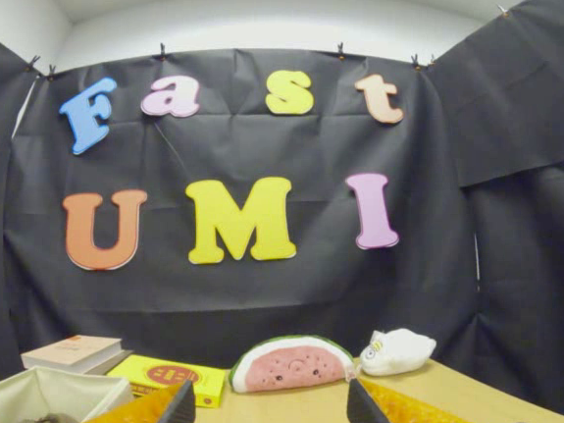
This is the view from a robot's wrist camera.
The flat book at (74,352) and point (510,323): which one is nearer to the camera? the flat book at (74,352)
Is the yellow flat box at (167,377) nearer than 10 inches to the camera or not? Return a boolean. false
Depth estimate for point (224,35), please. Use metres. 1.328 metres
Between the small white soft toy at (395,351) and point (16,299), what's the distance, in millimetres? 1314 millimetres
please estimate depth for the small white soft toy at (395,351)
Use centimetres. 65.3 centimetres
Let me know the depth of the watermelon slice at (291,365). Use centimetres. 63.3 centimetres
